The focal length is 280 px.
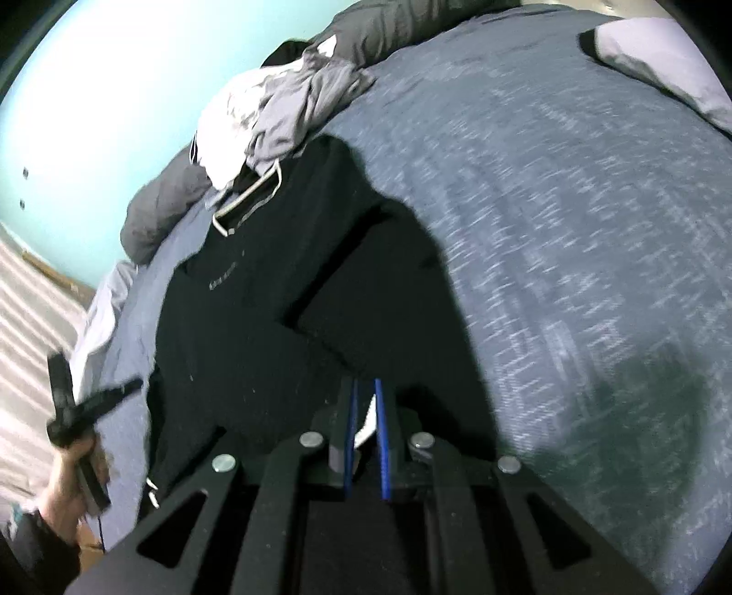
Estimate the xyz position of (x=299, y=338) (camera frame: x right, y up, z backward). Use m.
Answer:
(-0.047, -0.016, -0.195)

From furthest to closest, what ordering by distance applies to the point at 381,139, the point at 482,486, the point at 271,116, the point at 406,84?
the point at 271,116 → the point at 406,84 → the point at 381,139 → the point at 482,486

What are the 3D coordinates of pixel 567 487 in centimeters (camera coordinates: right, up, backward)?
(8.1, -6.9, -7.5)

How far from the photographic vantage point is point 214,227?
1.415ft

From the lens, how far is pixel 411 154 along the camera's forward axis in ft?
0.808

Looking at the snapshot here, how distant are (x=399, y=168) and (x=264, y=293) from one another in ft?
0.569

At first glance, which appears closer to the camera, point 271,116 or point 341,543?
point 341,543

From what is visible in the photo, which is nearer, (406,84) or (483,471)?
(483,471)

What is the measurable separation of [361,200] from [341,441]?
19.6 cm

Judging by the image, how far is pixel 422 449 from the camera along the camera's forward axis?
7.4cm

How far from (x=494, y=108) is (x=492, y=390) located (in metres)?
0.275

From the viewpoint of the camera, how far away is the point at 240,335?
229mm

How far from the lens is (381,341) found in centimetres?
16.1

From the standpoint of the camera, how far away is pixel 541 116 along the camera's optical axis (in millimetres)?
170

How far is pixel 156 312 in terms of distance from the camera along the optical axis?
0.519m

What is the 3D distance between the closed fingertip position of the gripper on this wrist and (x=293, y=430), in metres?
0.066

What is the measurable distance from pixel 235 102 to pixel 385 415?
33.22 inches

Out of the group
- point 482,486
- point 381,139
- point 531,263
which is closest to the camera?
point 482,486

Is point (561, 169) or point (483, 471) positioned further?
point (561, 169)

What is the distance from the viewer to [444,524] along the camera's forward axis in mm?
46

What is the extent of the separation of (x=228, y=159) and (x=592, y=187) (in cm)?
78.3

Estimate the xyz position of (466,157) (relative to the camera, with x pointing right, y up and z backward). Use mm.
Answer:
(86, 134, -203)

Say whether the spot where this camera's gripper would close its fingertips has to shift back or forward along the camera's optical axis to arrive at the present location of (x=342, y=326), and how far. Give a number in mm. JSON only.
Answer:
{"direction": "forward", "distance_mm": 55}

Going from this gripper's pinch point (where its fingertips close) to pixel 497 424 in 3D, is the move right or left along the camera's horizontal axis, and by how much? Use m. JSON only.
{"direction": "right", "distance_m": 0.058}

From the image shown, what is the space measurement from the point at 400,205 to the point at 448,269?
6.7 cm

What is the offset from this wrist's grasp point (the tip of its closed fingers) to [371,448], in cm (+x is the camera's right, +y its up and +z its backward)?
(0.2, -3.0, -0.1)

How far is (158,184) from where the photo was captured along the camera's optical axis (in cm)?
78.7
